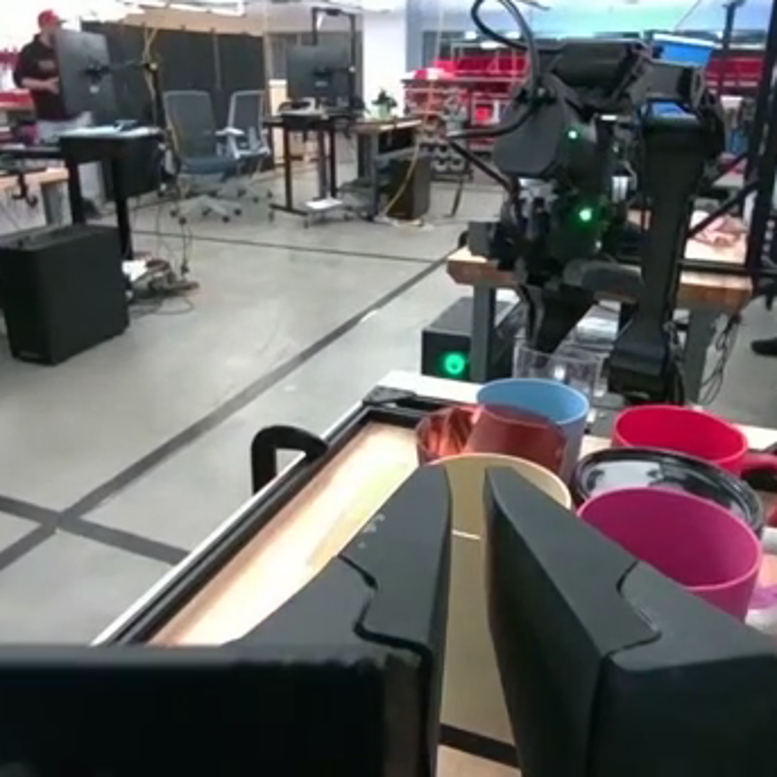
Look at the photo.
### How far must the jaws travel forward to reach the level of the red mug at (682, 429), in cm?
35.2 centimetres.

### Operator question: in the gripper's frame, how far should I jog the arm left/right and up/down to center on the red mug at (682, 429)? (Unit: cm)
17.2 centimetres right and 14.6 centimetres down.

